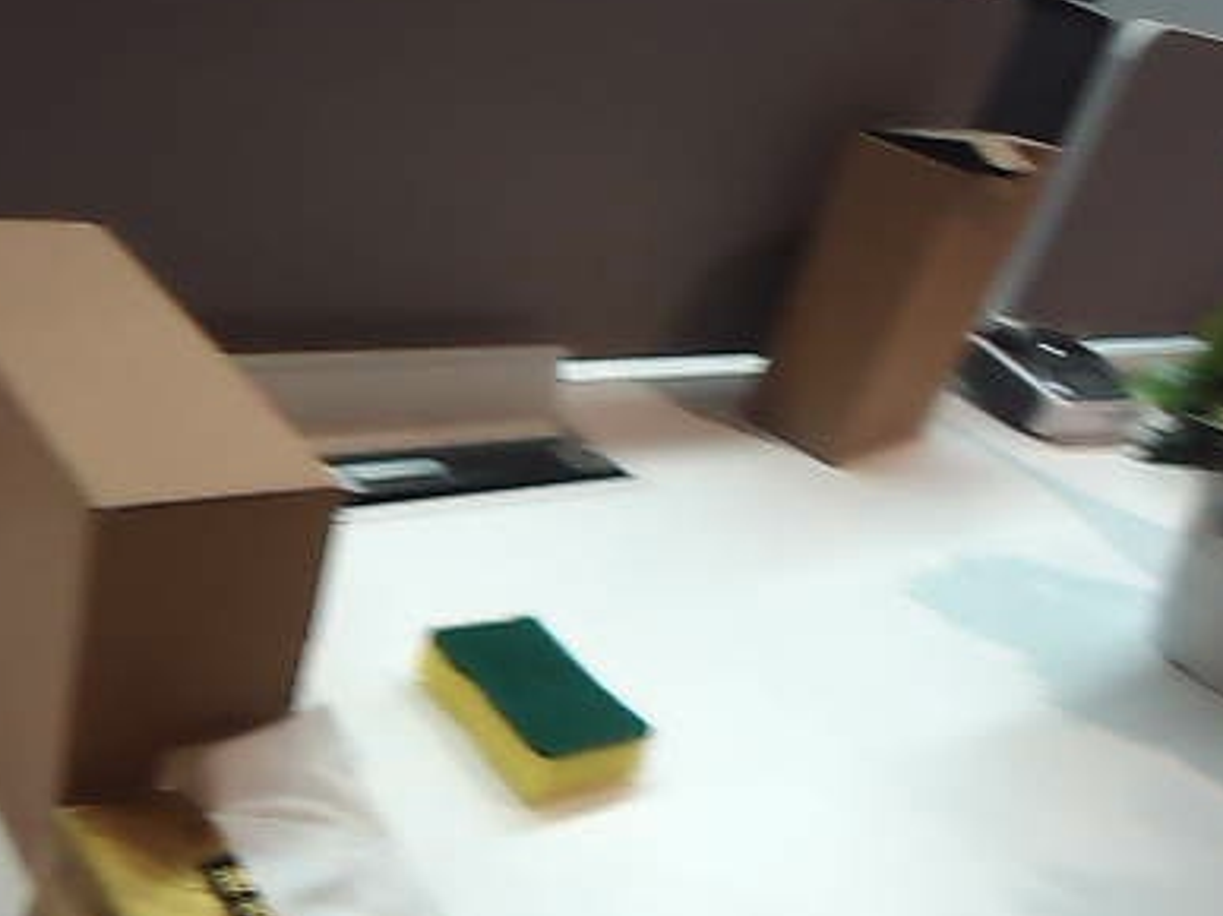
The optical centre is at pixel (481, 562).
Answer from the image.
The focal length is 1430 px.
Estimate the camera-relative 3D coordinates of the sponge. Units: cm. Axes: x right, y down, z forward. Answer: (3.2, 7.7, 65.8)
